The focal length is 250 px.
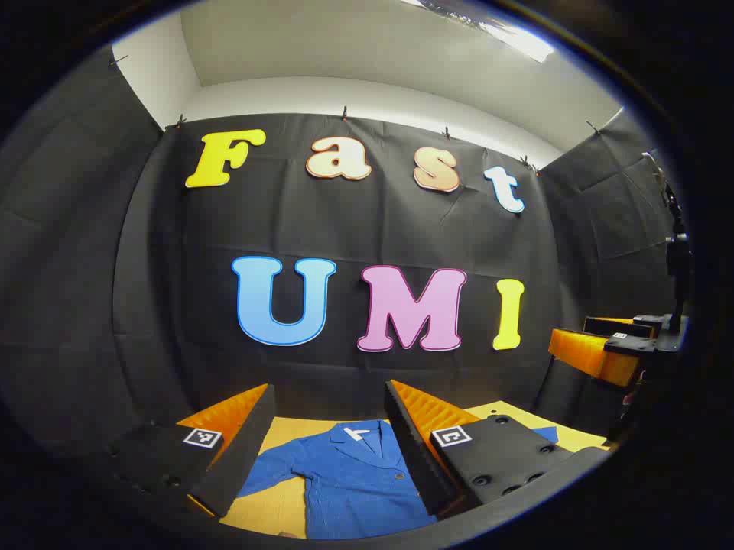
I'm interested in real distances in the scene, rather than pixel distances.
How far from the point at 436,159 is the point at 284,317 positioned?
2.969ft

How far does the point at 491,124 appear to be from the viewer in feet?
3.326

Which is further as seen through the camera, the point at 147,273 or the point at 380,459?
the point at 147,273

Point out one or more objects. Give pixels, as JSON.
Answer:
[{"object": "tan table", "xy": [274, 505]}, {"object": "dark stand", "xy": [676, 252]}, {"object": "blue buttoned jacket", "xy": [351, 481]}]

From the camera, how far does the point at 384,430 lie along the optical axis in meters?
0.625

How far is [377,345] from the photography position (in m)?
0.754

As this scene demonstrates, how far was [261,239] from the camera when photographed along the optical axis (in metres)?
0.727

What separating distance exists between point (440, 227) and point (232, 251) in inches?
28.56

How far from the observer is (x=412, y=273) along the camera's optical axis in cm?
80.1

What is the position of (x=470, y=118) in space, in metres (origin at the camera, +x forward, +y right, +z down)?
(0.995, 0.620, -0.969)

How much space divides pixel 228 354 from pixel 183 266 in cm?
38.3

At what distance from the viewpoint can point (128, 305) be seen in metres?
0.545

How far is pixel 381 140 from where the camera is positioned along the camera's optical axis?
857 mm

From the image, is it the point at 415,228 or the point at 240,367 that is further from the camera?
the point at 415,228

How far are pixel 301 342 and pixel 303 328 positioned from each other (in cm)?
5.4

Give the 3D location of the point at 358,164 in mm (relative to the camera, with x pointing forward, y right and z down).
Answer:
(820, -15, -462)

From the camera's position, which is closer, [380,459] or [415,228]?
[380,459]

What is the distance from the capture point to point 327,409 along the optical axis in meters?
0.711
